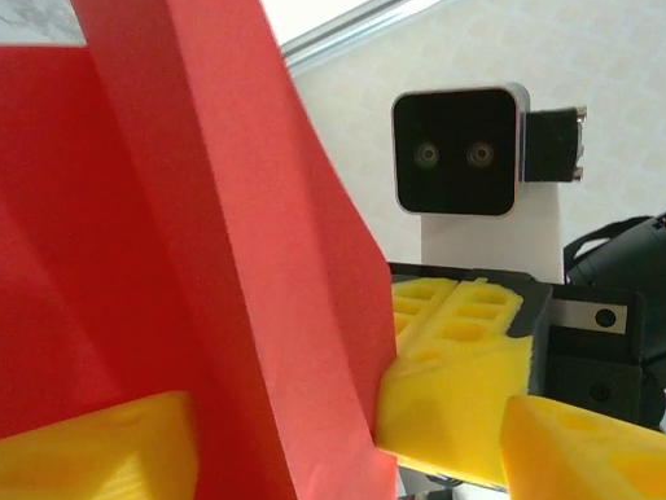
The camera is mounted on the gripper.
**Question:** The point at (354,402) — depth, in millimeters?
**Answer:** 102 mm

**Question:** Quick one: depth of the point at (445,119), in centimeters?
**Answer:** 16.8 cm

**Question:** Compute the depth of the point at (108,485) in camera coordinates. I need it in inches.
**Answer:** 2.4 in

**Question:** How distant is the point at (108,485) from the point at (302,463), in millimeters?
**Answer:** 37 mm

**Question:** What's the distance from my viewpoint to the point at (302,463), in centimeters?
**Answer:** 9.0 cm

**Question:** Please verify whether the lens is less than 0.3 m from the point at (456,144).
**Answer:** Yes

